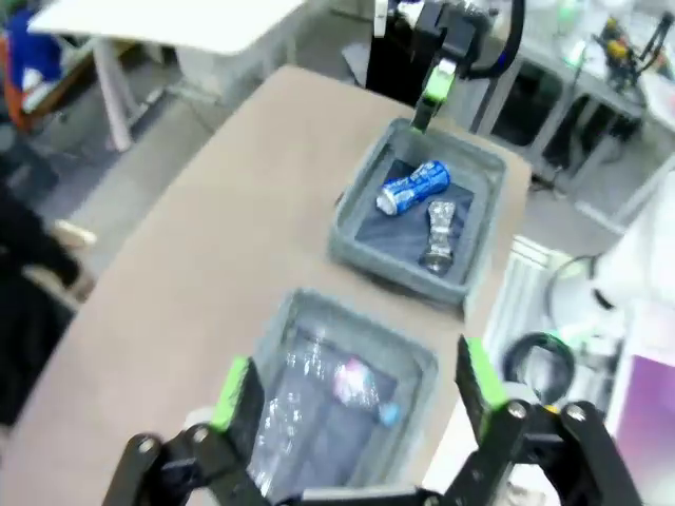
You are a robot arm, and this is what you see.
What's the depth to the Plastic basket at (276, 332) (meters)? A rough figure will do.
0.45 m

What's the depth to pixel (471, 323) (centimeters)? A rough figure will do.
58 cm

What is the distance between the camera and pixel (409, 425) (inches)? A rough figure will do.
18 in

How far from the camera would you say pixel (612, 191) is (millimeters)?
1806 mm

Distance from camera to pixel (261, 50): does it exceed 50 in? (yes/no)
yes

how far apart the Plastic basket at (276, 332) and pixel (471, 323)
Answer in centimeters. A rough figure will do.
31 cm

